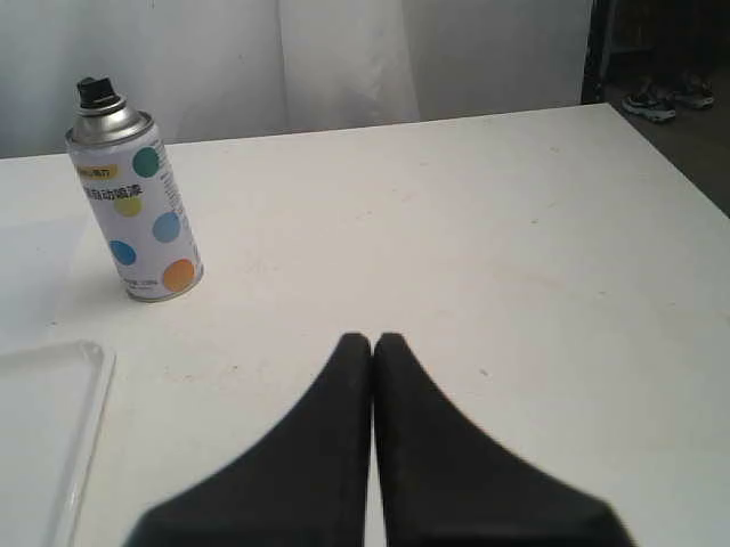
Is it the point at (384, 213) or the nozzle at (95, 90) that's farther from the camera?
the point at (384, 213)
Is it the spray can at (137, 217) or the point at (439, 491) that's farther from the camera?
the spray can at (137, 217)
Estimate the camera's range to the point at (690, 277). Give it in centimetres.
roughly 42.6 cm
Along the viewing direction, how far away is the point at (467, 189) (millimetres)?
roughly 564 mm
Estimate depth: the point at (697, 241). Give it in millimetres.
roughly 463 mm
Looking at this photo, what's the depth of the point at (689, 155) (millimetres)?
roughly 1963 mm
